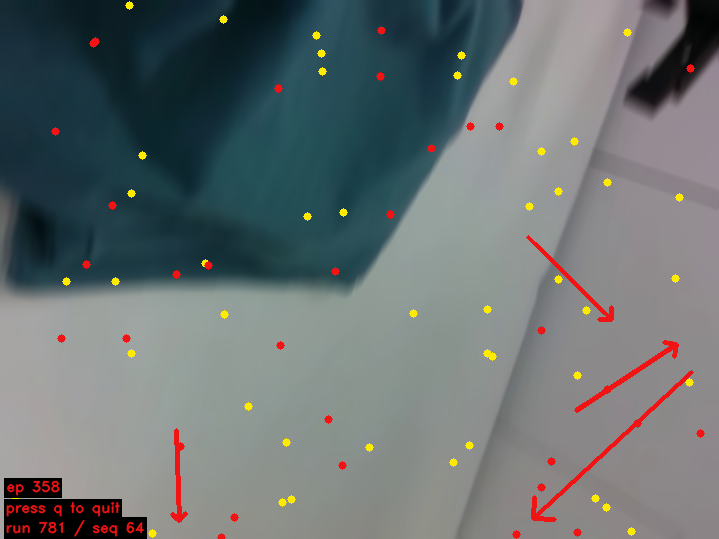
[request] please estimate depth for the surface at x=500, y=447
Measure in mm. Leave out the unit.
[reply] 951
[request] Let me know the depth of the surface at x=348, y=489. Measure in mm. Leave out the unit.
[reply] 615
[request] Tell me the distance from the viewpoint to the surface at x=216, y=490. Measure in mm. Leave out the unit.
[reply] 438
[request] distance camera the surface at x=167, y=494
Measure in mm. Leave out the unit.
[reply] 398
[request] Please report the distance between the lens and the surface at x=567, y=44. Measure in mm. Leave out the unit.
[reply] 597
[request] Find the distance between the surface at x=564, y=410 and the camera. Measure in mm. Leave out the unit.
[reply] 884
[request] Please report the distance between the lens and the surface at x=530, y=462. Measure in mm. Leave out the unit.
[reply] 924
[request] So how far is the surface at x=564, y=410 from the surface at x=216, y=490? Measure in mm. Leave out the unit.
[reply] 574
